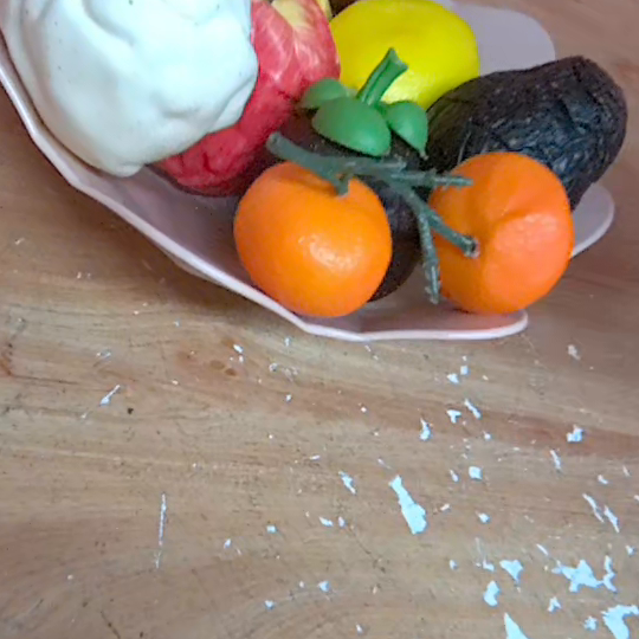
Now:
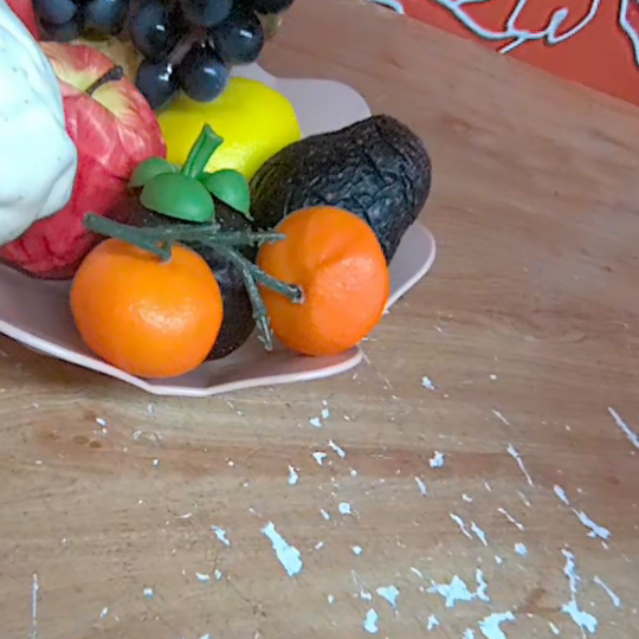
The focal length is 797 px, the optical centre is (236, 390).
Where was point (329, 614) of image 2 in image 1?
[449, 580]
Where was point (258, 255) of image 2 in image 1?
[434, 198]
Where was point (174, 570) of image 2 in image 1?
[299, 512]
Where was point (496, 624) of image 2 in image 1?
[620, 616]
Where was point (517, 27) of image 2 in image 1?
out of view
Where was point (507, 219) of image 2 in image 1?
out of view
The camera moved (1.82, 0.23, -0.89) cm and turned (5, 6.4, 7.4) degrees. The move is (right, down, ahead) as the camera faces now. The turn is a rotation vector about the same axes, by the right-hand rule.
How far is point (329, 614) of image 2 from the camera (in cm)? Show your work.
Match in image 1: (449, 580)
Lens distortion: small, but non-square pixels can throw off triangulation
Depth by eye ~ 27.9 cm
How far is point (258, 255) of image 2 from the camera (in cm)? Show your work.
Match in image 1: (434, 198)
Lens distortion: small, but non-square pixels can throw off triangulation
Depth by eye ~ 25.4 cm
